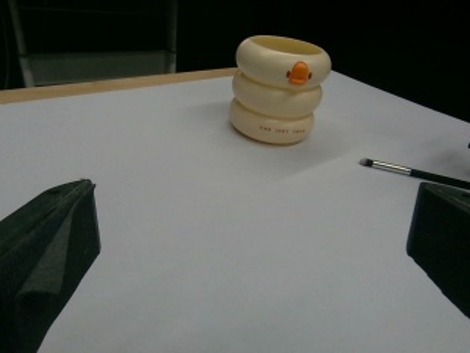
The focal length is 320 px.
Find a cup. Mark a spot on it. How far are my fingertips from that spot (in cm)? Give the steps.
Where the fingertips would meet: pixel (250, 195), depth ≈ 11.2 cm
Cup: pixel (282, 63), depth ≈ 30.6 cm
Forward = object depth − fingertip depth = 30.6 − 11.2 = 19.4 cm
Right of the fingertips ≈ 4.9 cm
Down from the fingertips ≈ -11.5 cm
Distance = √(forward² + right² + down²) = √(19.4² + 4.9² + (-11.5)²) = 23.1 cm
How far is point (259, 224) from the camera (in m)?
0.251
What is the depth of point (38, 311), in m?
0.063
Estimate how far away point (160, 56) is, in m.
1.736
